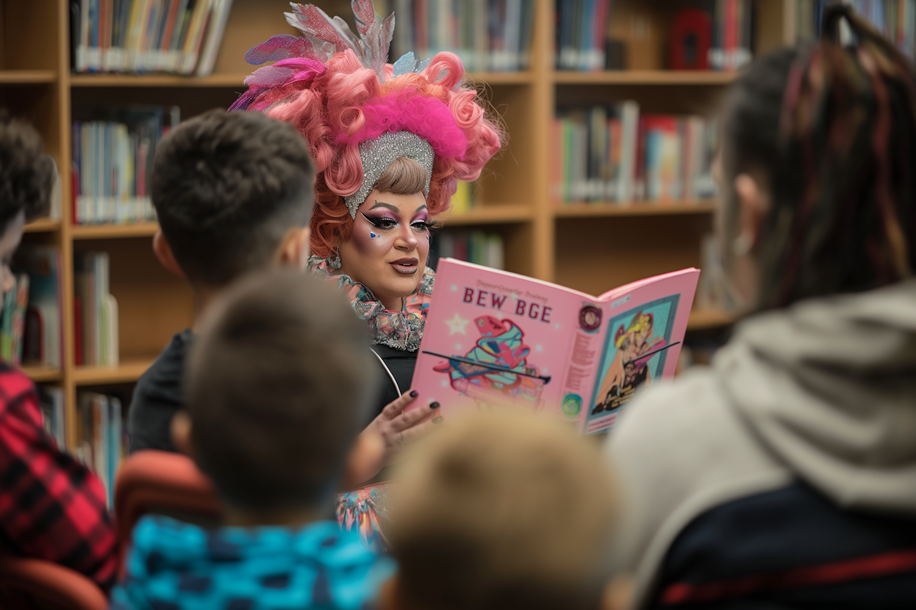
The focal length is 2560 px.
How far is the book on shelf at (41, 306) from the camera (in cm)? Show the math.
Opposite edges: (41, 246), (42, 365)
Real size ≈ 19.1 cm
Size in the image = sqrt((42 - 41)^2 + (365 - 246)^2) = 119 px
Distance = focal length * real size / size in the image = 2560 * 19.1 / 119 = 410.9 cm
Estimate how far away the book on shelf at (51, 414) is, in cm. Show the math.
Opposite edges: (52, 386), (62, 450)
Real size ≈ 10.4 cm
Size in the image = sqrt((62 - 52)^2 + (450 - 386)^2) = 65 px
Distance = focal length * real size / size in the image = 2560 * 10.4 / 65 = 409.6 cm
